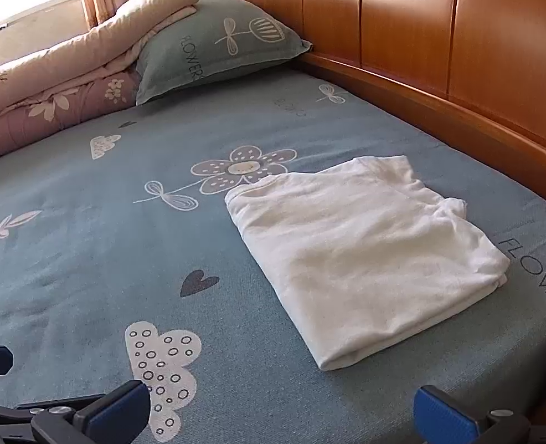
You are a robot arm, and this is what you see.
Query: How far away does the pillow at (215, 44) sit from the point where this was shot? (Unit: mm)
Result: 948 millimetres from the camera.
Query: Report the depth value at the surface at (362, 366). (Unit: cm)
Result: 31.3 centimetres.
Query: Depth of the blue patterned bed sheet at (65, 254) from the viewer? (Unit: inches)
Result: 19.6 inches or so.
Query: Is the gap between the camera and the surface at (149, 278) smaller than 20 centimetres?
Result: No.
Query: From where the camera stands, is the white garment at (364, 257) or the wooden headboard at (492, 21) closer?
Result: I'd say the white garment.
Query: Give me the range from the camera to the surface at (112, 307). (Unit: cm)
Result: Looks like 40.6 centimetres.
